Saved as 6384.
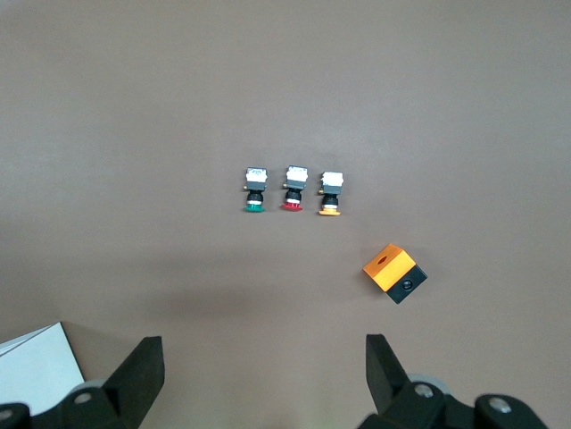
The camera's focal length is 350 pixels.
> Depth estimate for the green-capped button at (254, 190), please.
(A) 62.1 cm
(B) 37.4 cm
A
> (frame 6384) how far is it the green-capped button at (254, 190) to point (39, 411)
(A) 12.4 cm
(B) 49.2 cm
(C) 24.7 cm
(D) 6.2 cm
B
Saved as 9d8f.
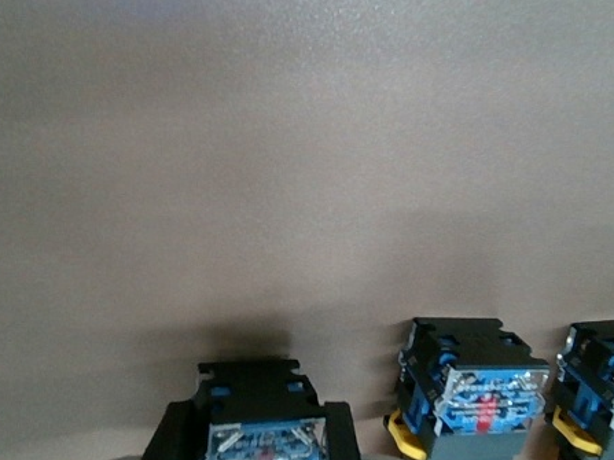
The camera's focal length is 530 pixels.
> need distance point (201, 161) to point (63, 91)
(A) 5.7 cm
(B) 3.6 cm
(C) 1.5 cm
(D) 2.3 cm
B
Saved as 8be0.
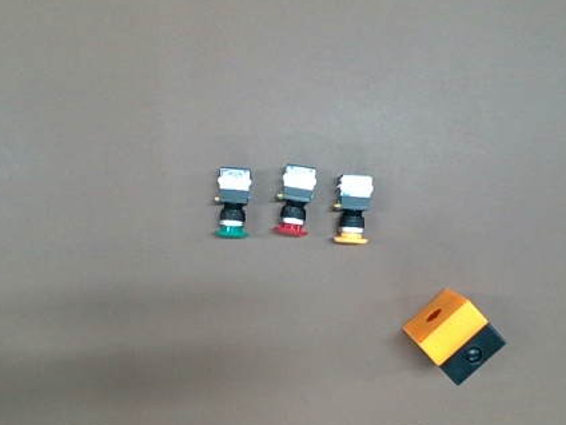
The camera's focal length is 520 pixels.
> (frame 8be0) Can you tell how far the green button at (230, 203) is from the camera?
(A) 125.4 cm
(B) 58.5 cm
B
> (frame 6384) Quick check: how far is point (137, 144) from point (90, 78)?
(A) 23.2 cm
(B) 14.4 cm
B
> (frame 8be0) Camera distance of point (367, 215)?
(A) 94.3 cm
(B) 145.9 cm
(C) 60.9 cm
C
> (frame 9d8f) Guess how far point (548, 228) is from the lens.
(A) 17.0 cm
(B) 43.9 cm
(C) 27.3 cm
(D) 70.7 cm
A
